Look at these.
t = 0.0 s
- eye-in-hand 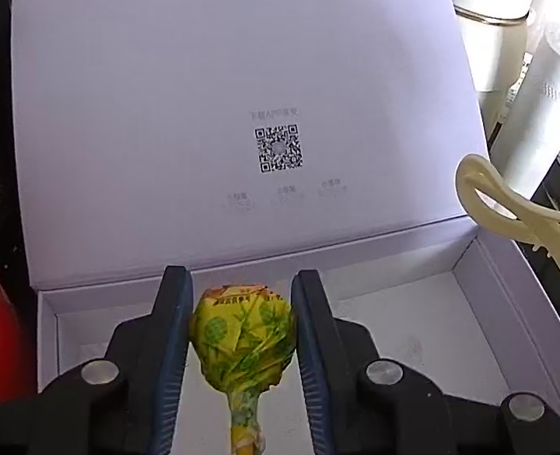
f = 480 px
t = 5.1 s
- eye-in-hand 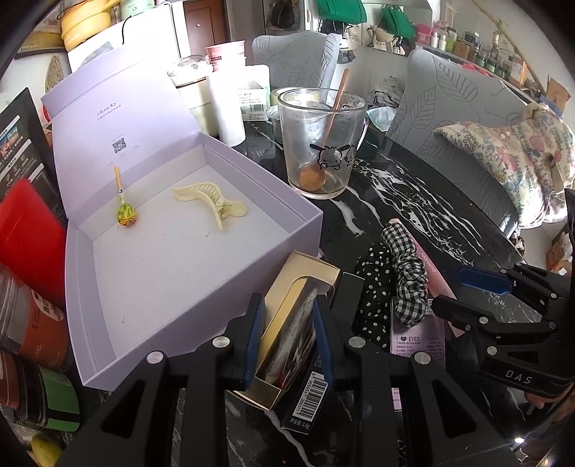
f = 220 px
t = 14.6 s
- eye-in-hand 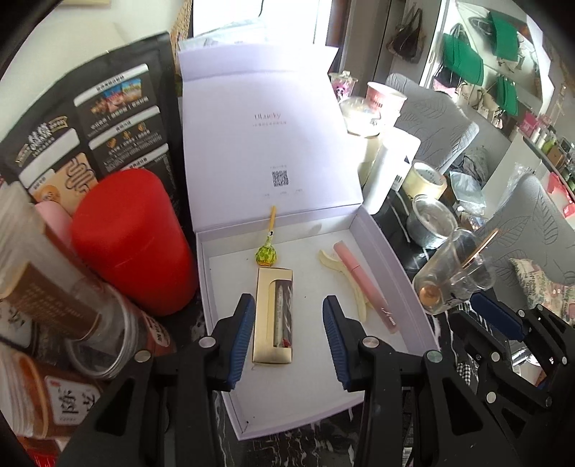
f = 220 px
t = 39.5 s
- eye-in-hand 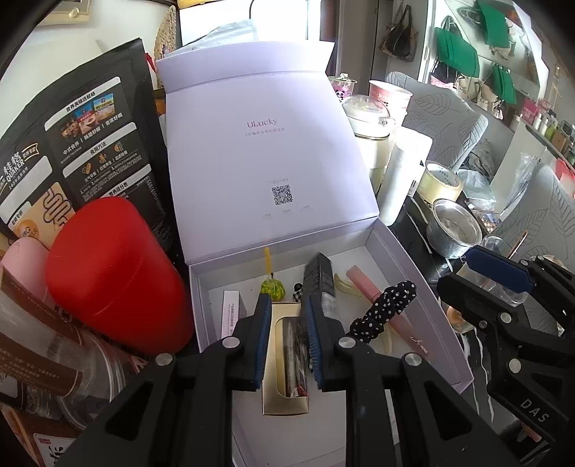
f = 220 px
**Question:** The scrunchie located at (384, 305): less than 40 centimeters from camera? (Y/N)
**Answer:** Y

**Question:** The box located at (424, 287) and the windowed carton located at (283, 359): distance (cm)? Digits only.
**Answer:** 15.6

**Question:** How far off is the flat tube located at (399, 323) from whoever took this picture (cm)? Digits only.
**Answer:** 18.7

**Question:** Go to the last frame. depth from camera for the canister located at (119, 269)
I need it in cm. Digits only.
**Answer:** 10.7

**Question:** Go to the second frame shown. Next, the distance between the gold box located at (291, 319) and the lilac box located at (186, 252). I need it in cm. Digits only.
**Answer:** 13.6

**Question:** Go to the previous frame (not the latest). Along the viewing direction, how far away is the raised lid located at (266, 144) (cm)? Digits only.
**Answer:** 25.3

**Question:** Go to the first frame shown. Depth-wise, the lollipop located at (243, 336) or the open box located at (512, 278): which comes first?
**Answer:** lollipop

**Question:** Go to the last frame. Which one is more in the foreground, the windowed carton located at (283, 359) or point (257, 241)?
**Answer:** windowed carton located at (283, 359)

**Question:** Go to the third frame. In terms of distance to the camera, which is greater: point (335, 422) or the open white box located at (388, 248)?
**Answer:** open white box located at (388, 248)

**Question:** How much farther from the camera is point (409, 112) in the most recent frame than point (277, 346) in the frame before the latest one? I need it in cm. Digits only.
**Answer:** 35.5

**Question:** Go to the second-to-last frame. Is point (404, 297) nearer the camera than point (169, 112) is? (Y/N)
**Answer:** N

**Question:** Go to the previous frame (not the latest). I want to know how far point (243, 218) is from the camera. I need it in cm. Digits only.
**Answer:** 24.9

